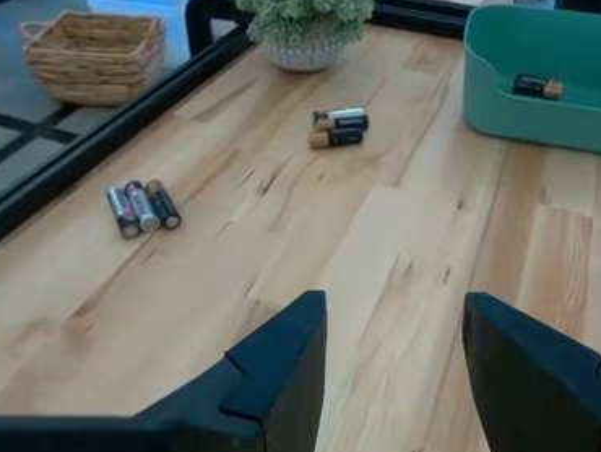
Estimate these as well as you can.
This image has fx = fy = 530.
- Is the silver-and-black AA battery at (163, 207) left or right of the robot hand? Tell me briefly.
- I'd say left.
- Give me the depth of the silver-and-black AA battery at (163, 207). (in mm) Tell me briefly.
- I'd estimate 396 mm.
